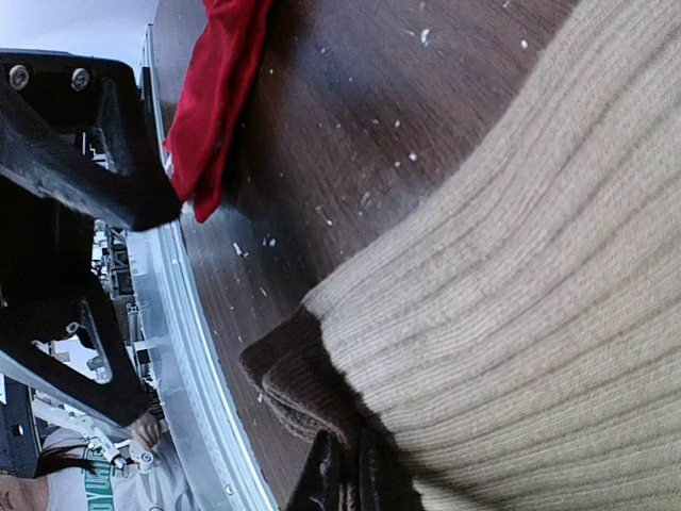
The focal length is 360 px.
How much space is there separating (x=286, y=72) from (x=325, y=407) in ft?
0.348

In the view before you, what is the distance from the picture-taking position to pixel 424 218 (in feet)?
0.237

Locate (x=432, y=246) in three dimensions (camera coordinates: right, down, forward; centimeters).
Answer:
(1.7, -0.1, 7.0)

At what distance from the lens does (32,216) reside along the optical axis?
0.336 feet

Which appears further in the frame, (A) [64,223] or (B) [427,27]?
(A) [64,223]

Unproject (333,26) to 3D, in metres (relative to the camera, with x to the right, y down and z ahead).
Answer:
(-0.003, -0.066, 0.091)

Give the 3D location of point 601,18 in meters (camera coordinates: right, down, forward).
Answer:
(0.039, -0.035, 0.037)

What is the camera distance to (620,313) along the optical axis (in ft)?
0.136

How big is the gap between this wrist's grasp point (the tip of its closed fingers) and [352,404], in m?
0.016

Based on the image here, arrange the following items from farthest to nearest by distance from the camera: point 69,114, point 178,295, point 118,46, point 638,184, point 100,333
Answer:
point 118,46
point 178,295
point 100,333
point 69,114
point 638,184

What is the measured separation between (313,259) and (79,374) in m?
0.090

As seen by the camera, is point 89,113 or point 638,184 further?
point 89,113

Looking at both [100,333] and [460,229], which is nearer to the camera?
[460,229]

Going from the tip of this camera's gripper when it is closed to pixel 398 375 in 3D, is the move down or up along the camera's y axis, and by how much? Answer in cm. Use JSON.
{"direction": "up", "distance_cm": 2.8}

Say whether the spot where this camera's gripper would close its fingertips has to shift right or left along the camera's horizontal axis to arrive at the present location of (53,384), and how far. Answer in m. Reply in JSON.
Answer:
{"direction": "left", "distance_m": 0.095}

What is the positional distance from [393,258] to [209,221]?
0.483ft

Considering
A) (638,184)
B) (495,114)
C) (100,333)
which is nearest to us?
(638,184)

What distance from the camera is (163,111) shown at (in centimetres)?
30.6

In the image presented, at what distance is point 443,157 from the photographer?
0.070m

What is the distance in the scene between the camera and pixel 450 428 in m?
0.067

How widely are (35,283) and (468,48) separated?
168mm

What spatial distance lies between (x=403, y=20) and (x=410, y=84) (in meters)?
0.017

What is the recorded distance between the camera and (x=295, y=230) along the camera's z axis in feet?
0.390

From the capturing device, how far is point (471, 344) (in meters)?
0.063

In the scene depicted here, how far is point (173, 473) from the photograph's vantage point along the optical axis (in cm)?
79.4

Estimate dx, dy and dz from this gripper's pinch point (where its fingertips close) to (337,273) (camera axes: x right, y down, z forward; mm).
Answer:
(-4, -49, 4)
